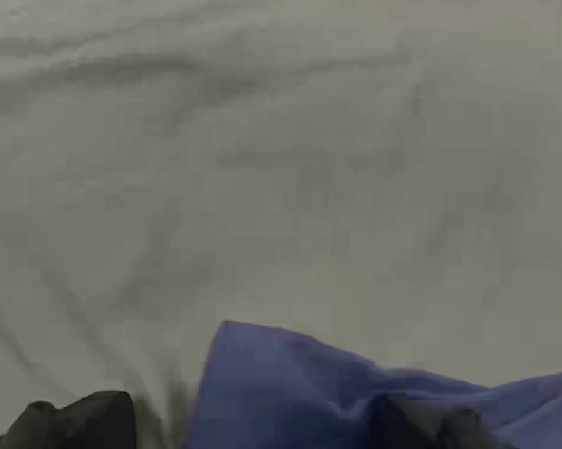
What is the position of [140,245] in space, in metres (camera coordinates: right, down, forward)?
(-0.054, 0.008, 0.121)

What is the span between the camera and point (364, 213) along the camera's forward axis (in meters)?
0.135

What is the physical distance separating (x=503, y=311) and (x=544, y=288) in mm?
33

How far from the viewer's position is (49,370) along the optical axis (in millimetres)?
97

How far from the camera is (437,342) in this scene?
11.5 centimetres

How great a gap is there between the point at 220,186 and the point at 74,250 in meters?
0.066

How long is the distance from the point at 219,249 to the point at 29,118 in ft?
0.448

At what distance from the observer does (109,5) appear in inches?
7.82

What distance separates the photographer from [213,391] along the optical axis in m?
0.106

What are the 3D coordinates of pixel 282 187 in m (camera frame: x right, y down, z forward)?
(0.001, -0.015, 0.137)

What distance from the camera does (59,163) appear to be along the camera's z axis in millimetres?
134

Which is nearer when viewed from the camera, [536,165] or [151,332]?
[151,332]

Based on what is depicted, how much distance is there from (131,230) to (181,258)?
2.5 cm

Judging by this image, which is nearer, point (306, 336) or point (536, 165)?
point (306, 336)

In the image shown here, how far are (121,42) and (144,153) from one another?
0.098m

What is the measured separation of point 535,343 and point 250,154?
0.155m

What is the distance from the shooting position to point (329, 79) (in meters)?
0.168

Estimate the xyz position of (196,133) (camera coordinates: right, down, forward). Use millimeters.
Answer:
(-38, -42, 146)

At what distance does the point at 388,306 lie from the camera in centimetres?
12.0

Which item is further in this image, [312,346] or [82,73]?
[82,73]

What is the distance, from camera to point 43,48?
0.174 m
